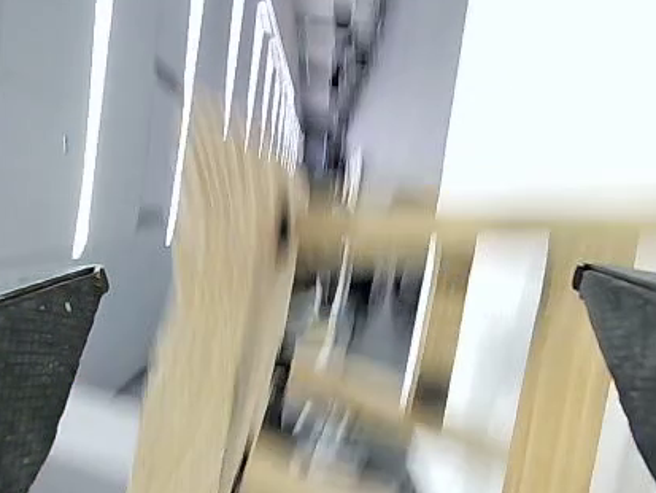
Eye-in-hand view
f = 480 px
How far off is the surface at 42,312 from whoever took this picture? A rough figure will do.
It's roughly 8cm from the lens.
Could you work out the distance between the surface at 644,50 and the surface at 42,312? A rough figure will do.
Best guess: 42cm.
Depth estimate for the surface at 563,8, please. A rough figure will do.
Roughly 50cm from the viewpoint.
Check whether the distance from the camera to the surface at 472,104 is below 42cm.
no
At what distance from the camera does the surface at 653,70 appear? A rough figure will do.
That's 34cm.
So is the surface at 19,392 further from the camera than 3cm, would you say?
yes
